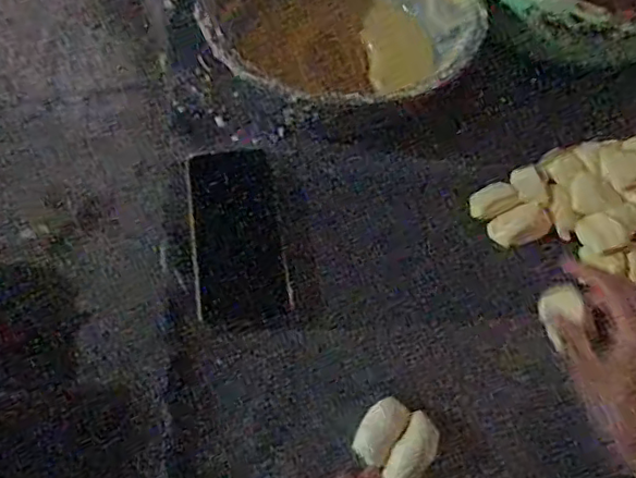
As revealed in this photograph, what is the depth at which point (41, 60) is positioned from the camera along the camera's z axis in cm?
182.9

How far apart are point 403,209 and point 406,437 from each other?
0.710 feet

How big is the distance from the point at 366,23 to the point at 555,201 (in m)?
0.290

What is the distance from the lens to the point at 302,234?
58.0cm

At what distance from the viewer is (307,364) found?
0.537m

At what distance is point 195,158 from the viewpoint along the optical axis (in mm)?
590

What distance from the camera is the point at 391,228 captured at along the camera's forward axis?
589 mm

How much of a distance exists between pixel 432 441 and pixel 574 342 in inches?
5.07

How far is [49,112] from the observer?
1635 mm

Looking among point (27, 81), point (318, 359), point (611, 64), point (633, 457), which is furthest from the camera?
point (27, 81)

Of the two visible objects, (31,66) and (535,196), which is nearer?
(535,196)

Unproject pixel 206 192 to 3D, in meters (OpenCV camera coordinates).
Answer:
(-0.103, -0.043, 0.572)

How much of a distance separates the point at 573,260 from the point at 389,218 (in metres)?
0.170

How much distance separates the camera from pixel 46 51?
1868 mm

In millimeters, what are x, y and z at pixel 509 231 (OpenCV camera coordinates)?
(178, -7, 577)

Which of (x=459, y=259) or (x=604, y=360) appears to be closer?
(x=604, y=360)

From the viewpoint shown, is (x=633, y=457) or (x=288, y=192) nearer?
(x=633, y=457)

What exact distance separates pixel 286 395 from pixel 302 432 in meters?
0.032

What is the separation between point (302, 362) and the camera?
536 mm

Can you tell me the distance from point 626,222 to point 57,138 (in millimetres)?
1462

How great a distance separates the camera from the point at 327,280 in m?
0.572

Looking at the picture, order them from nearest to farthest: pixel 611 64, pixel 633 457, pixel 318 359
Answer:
pixel 633 457 < pixel 318 359 < pixel 611 64

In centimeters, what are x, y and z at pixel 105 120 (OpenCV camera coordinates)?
(-57.1, -31.8, 166.1)
